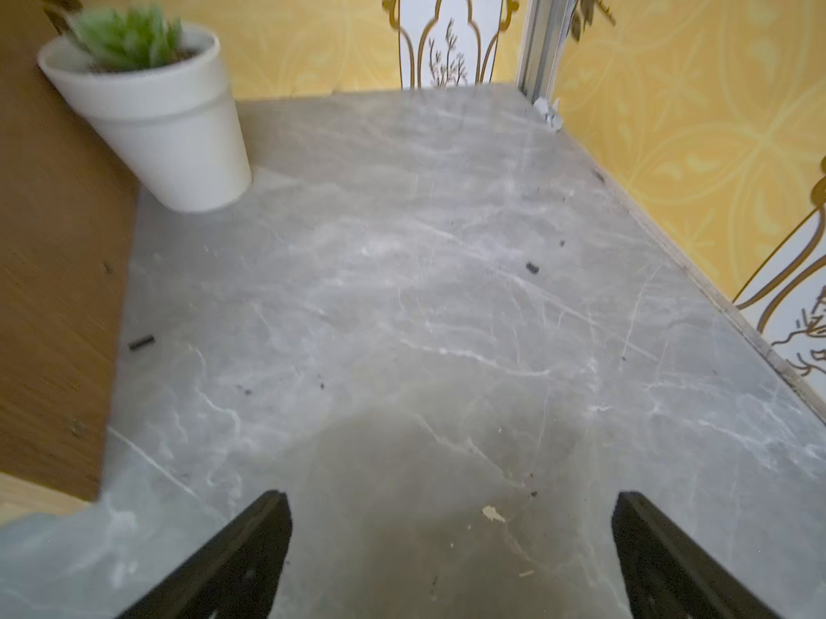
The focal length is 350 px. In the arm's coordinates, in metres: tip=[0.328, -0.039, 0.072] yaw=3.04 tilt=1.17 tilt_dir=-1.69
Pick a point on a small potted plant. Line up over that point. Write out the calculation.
Small potted plant: pixel (110, 52)
Where the gripper would land: (439, 553)
Error right in the picture ≈ -0.201 m
Error up in the picture ≈ 0.214 m
Picture right, in the arm's axes = (cos(yaw), sin(yaw)) = (cos(3.04), sin(3.04)) = (-0.995, 0.101)
Picture up, in the arm's axes = (-sin(yaw), cos(yaw)) = (-0.101, -0.995)
Move = error right × picture right + error up × picture up = -0.201 × (-0.995, 0.101) + 0.214 × (-0.101, -0.995) = (0.178, -0.233) m
Goal = tip + move = (0.328, -0.039) + (0.178, -0.233) = (0.506, -0.272) m
Distance to move = √(0.178² + (-0.233)²) = 0.293 m
Lined up already (within 0.02 m)? 0.293 ≥ 0.02, so no
